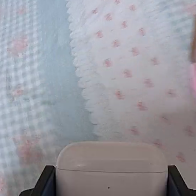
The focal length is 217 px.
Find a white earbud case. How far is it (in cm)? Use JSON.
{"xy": [111, 185], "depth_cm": 9.1}
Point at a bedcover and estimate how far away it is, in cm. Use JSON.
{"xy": [38, 72], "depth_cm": 36.3}
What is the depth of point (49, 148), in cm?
32.3
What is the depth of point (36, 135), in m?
0.333
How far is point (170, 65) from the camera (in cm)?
31.2
